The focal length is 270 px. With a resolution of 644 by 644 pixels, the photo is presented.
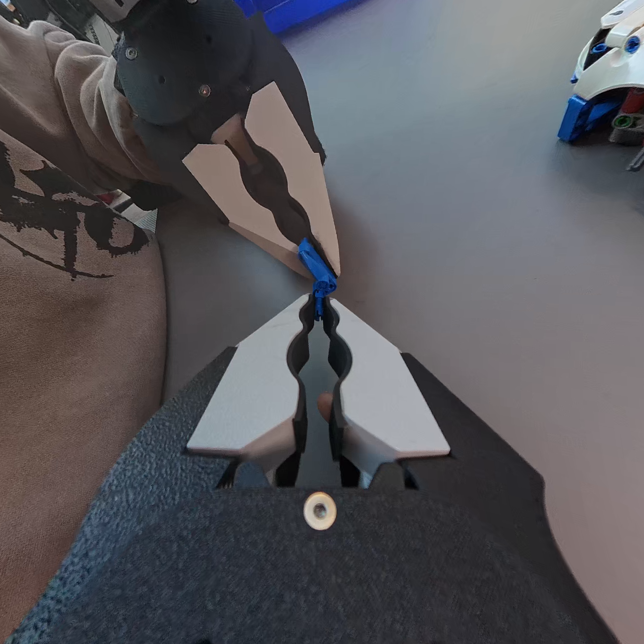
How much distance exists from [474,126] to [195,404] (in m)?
0.230

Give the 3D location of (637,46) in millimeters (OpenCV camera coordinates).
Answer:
(129, -113, 110)

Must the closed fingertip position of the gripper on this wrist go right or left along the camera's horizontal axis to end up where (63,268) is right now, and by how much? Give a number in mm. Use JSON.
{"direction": "left", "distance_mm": 200}

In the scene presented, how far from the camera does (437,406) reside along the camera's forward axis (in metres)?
0.074

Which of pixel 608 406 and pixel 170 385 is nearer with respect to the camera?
pixel 608 406

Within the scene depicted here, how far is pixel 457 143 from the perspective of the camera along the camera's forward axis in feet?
0.593

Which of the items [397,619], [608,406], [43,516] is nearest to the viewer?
[397,619]

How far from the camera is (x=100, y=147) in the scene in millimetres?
279

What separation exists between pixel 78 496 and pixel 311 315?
0.184 metres

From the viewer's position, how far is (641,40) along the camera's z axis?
0.351 feet

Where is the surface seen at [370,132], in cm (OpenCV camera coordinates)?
(3.9, -15.3, 21.8)

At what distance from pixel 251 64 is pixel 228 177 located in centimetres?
5.5

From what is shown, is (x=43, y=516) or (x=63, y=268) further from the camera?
(x=63, y=268)

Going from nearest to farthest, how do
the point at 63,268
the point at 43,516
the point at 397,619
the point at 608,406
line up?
the point at 397,619, the point at 608,406, the point at 43,516, the point at 63,268

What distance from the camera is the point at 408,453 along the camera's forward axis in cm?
6.3

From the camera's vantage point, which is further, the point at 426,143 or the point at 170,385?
the point at 170,385

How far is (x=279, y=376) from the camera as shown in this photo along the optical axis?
0.083m

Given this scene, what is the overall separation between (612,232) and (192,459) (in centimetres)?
19.5

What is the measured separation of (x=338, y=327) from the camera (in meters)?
0.106

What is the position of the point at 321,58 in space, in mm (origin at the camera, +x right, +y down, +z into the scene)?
(0, -277, 283)

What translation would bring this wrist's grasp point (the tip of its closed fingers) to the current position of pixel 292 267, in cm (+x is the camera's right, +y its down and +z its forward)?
(-1.7, -1.7, 0.5)

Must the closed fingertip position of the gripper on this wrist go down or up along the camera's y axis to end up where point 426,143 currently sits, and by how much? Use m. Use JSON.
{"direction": "up", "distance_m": 0.112}

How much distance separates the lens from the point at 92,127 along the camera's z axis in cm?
26.6

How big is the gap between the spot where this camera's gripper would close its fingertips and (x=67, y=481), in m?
0.189

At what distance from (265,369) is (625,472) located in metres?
0.140

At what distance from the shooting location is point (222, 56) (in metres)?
0.134

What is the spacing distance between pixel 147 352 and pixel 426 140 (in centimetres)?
27.2
